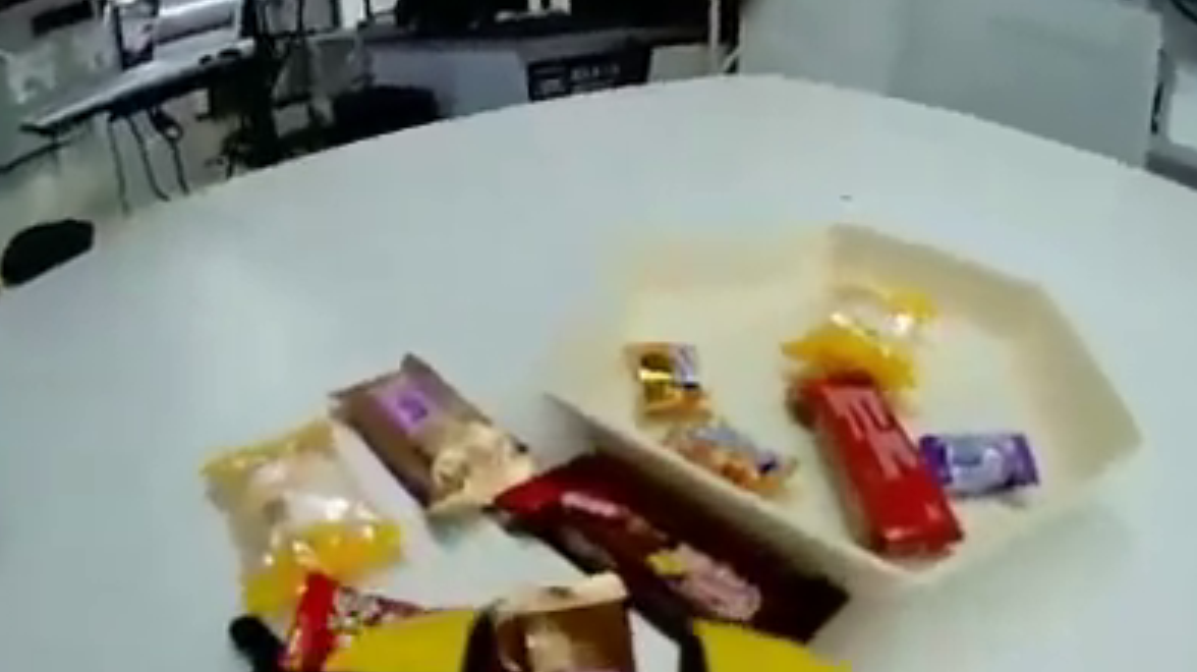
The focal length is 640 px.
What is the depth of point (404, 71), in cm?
252.1
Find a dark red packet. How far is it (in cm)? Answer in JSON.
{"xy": [685, 566], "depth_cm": 15.0}
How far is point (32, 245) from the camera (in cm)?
39.0
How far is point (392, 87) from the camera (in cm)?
253.0
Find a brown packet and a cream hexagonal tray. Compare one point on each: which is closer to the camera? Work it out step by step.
Brown packet: at (429, 432), depth ≈ 19.9 cm
Cream hexagonal tray: at (1006, 361), depth ≈ 23.0 cm
Compare the depths: 19.9 < 23.0
Closer to the camera: brown packet
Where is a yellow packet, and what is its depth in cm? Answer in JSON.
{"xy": [291, 499], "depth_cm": 17.0}
